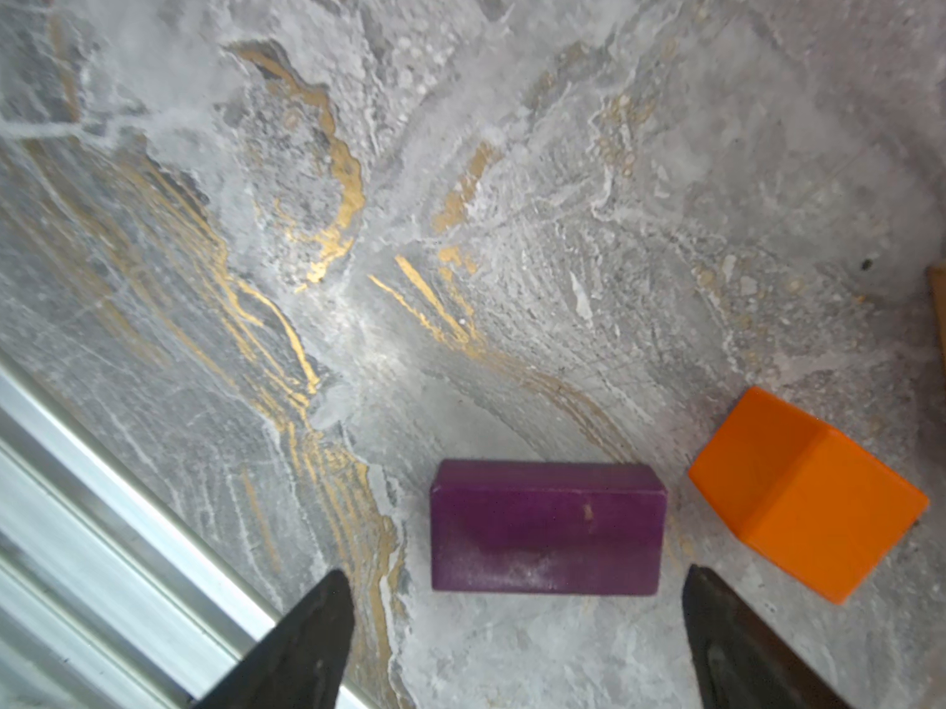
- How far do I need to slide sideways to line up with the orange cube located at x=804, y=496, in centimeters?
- Maybe 5.8 cm to the right.
